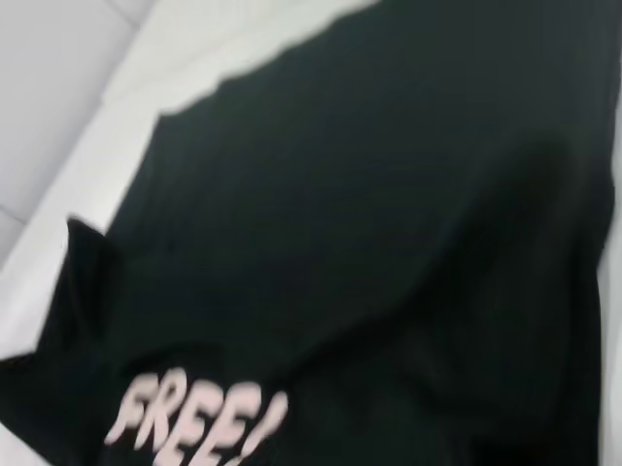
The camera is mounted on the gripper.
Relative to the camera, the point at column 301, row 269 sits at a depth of 38.3 centimetres.
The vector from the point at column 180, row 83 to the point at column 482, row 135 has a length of 49.9 centimetres.
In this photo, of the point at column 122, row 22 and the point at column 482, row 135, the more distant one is the point at column 122, row 22.
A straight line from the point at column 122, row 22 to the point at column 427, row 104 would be 83.4 centimetres long.
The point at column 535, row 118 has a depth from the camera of 31.7 centimetres.
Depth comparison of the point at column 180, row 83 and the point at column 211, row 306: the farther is the point at column 180, row 83.
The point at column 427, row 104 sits 38.6 centimetres from the camera.
